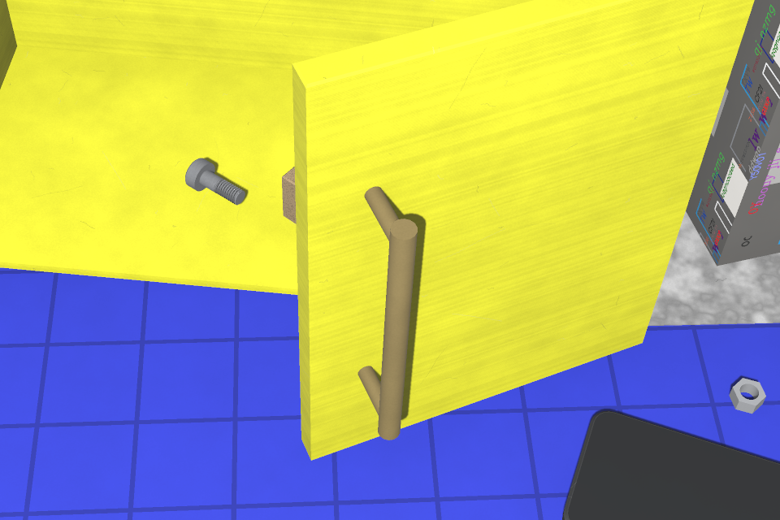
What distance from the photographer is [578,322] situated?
27.34 inches

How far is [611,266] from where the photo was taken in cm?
66.4

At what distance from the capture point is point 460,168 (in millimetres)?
553

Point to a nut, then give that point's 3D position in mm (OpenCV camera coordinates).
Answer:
(750, 389), at (199, 72, 726)

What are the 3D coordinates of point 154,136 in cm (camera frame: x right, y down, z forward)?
(-14.8, -7.8, 82.5)

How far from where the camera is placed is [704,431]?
0.71 metres

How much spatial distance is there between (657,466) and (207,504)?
23.5 cm

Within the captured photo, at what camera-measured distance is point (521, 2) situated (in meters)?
0.81

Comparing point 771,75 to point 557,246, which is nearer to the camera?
point 557,246

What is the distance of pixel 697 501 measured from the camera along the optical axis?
0.68m

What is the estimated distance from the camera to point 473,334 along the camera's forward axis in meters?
0.66

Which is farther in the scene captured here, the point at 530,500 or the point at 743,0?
the point at 530,500

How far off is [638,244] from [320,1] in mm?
280

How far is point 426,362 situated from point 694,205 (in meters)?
0.23

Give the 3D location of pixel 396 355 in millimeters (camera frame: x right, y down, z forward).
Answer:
(3, 42, 574)

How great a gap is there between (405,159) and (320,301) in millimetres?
85

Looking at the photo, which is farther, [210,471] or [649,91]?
[210,471]

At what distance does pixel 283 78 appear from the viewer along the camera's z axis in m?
0.86
